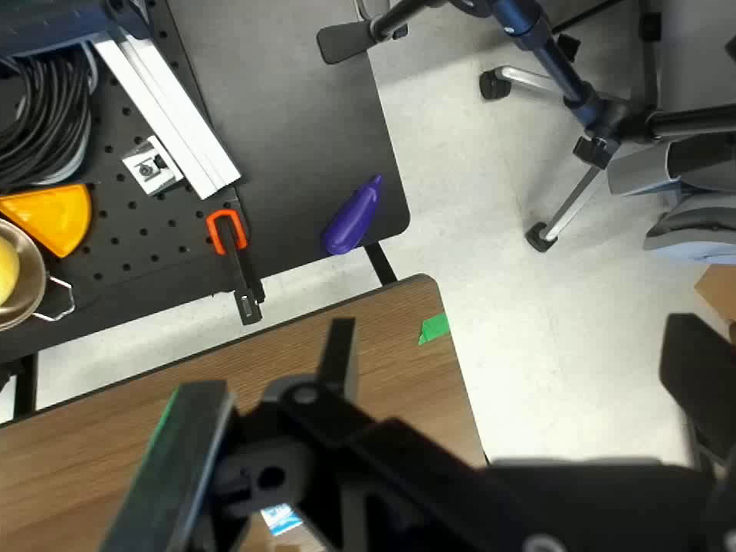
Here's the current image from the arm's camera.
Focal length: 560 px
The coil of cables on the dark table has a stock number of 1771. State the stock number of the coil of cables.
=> The stock number of the coil of cables is 1771.
Which is further into the scene, the black bench near (x=290, y=114) or the point at (x=462, y=194)?
=> the point at (x=462, y=194)
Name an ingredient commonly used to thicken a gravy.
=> Flour or cornstarch
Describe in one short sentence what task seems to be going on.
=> A robot arm or hand-held gripper seems to be set up to handle objects on the tables, but no clear action is under way.
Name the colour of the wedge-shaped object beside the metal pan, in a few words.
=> Yellow-orange
Measure the point at (x=462, y=194) to the black bench near (x=290, y=114), straight line. Answer in cm. Round it. Don't use digits.
=> eighty centimetres
Estimate how far the point at (x=727, y=520) lies from the point at (x=623, y=454) in the physical scene. Answer in cm. Round it. Don't use digits.
=> one hundred sixty-nine centimetres
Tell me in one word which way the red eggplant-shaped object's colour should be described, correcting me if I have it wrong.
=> Purple
